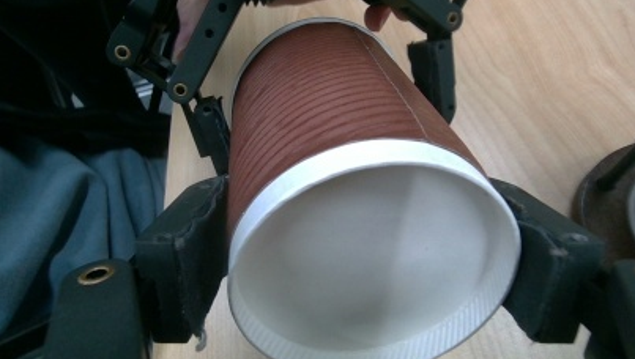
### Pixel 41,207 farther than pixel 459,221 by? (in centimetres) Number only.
14.6

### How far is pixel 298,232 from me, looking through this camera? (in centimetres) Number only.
7.0

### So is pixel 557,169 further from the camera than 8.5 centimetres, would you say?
Yes.

